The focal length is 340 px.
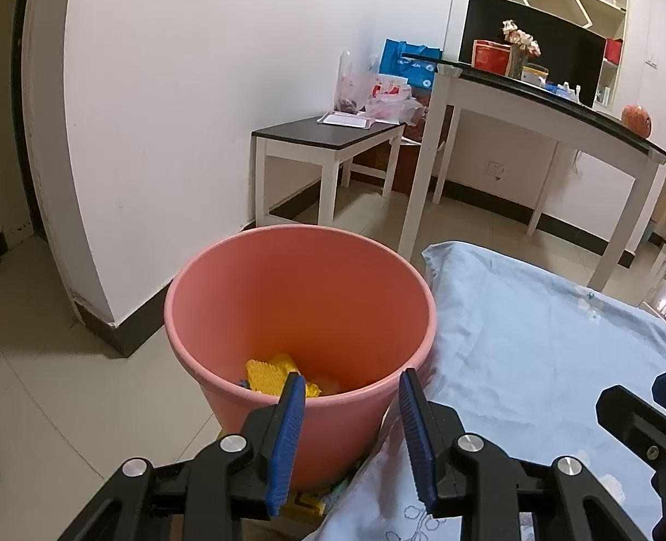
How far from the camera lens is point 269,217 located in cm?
120.8

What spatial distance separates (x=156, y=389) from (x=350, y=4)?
1697 mm

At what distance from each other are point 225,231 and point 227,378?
81.5 centimetres

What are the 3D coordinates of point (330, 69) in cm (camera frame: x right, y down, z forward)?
(-2.3, -91.6, 134.5)

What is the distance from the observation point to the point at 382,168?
1.867 m

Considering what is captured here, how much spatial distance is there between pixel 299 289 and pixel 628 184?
2161 mm

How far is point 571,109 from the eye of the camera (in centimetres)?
56.8

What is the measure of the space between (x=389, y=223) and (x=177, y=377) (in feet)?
3.788

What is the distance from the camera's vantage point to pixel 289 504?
320mm

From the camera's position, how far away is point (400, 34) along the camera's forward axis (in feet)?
5.124

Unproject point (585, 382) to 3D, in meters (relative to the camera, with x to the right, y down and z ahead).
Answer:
(0.248, 0.107, 0.250)

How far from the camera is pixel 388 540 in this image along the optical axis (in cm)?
14.2

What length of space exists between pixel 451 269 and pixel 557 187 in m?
1.799

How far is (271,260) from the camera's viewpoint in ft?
1.171

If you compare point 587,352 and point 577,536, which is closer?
point 577,536

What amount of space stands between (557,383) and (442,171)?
1.701 meters

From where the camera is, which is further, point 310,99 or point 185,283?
point 310,99

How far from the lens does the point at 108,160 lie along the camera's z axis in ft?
1.881

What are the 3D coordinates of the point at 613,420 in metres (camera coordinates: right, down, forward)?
(0.110, 0.058, 0.089)

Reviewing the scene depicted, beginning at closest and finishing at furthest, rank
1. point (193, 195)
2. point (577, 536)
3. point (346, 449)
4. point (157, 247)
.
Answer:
point (577, 536), point (346, 449), point (157, 247), point (193, 195)

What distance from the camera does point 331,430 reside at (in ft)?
0.698

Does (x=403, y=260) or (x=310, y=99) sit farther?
(x=310, y=99)

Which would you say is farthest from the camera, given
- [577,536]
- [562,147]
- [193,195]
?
[562,147]
